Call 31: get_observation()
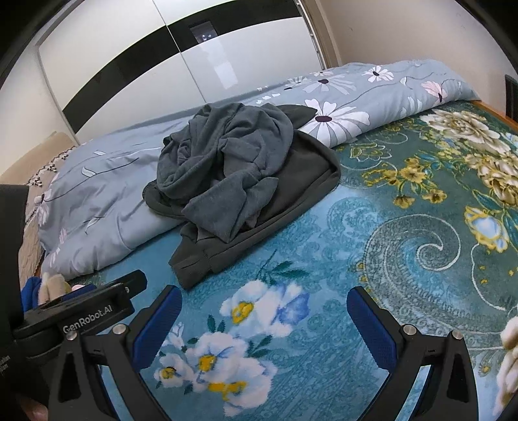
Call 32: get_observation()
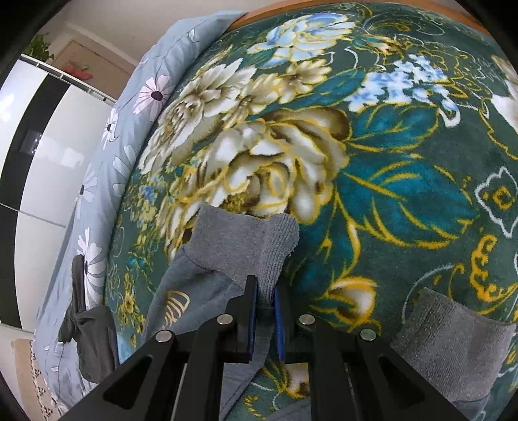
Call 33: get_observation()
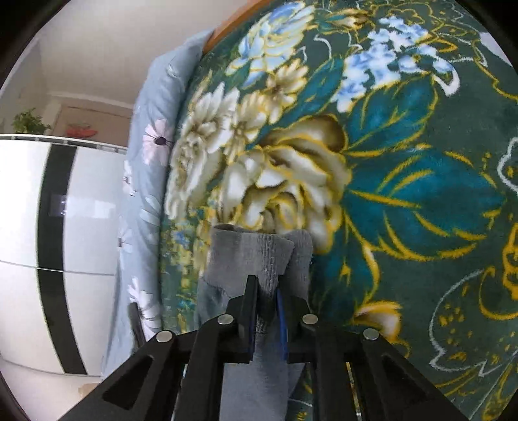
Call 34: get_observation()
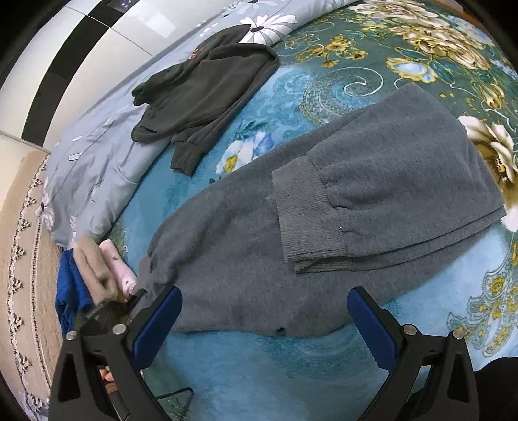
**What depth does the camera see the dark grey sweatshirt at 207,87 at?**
The dark grey sweatshirt at 207,87 sits about 32.8 cm away.

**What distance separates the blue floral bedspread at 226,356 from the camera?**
It's roughly 23.3 cm from the lens.

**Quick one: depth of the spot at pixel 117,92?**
Somewhere near 58.0 cm.

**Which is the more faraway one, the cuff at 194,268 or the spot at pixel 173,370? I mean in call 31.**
The cuff at 194,268 is further.

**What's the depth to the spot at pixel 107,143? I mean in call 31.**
Approximately 58.8 cm.

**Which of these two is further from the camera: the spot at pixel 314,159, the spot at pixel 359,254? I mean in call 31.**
It would be the spot at pixel 314,159.

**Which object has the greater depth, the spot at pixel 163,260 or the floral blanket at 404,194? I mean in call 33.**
It would be the spot at pixel 163,260.

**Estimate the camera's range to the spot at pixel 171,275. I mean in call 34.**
Somewhere near 26.9 cm.

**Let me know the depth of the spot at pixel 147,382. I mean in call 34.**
It's roughly 31.5 cm from the lens.

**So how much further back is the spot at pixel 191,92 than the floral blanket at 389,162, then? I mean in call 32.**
The spot at pixel 191,92 is 20.2 cm farther back.

